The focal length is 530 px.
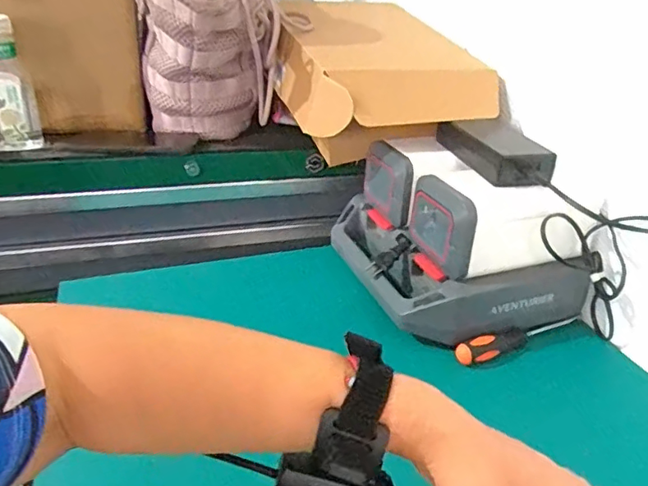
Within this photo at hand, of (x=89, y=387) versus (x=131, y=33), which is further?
(x=131, y=33)

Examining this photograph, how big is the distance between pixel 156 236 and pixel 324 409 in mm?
590

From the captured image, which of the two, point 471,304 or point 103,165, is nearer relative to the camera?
point 471,304

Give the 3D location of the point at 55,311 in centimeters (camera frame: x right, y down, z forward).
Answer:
(-13.2, 3.4, 27.0)

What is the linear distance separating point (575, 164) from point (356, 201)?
85.4 cm

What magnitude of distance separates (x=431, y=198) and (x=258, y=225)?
33.6cm

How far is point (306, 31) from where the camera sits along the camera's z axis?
774 millimetres

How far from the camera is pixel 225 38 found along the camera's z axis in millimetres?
694

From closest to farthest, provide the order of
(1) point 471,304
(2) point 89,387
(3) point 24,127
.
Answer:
(2) point 89,387
(1) point 471,304
(3) point 24,127

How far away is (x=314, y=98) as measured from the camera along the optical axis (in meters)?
0.676

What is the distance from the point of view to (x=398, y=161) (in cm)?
66.5

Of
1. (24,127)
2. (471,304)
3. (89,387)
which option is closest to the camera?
(89,387)

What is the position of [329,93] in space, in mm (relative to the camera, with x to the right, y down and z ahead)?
(8, -185, 661)

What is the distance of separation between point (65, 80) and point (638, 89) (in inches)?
50.94

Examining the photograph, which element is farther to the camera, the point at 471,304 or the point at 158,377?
the point at 471,304

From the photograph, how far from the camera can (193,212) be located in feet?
2.632

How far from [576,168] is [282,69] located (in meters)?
0.921

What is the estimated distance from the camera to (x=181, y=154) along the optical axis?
73.4 cm

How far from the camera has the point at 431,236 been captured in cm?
61.2

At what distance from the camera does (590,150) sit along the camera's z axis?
4.525 feet

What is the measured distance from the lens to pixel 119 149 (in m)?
0.716

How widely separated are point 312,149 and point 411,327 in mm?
333

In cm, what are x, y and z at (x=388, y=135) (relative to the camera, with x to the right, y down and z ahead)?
(8.6, -14.0, 69.6)
